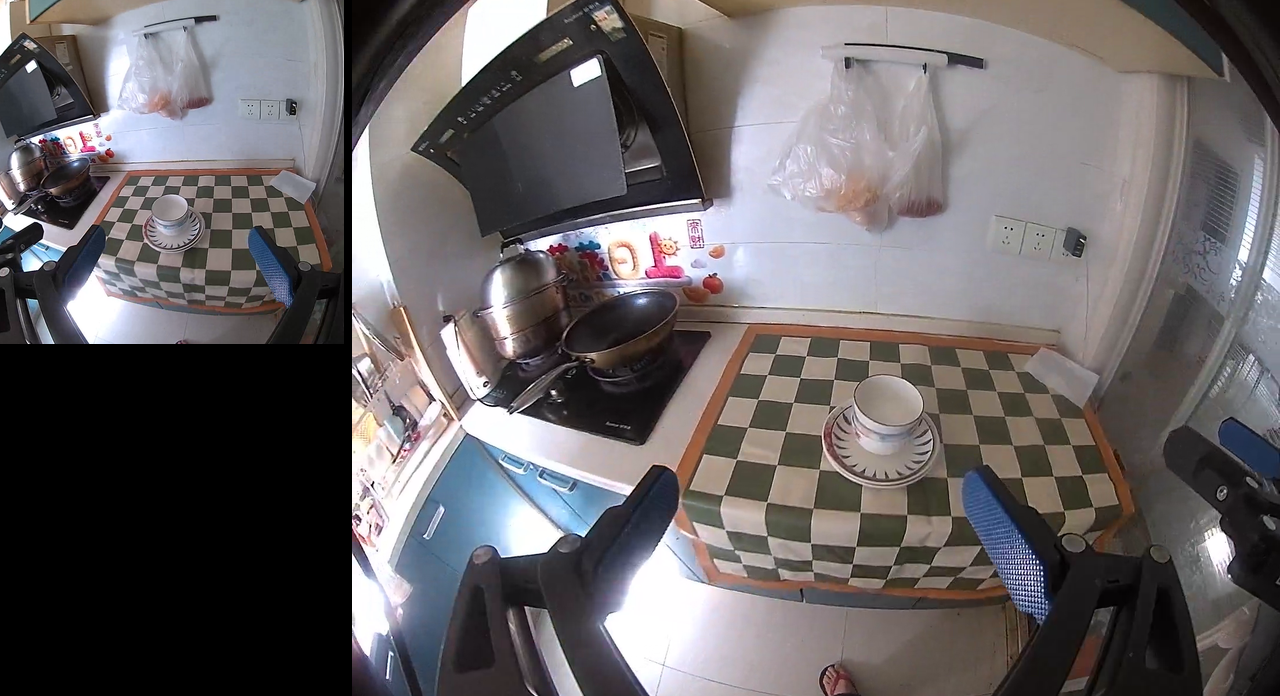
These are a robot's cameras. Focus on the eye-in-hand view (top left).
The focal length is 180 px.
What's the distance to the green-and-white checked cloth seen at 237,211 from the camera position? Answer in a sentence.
The depth is 62.1 centimetres.
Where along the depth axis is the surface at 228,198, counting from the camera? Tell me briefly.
Approximately 69.0 centimetres.
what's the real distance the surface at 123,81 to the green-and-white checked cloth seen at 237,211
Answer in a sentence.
I get 64.4 centimetres.
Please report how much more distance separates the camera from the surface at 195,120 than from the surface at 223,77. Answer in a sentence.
That's about 13.5 centimetres.
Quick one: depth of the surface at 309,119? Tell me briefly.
Roughly 61.6 centimetres.
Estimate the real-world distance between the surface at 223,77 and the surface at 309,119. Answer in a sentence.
My estimate is 42.4 centimetres.
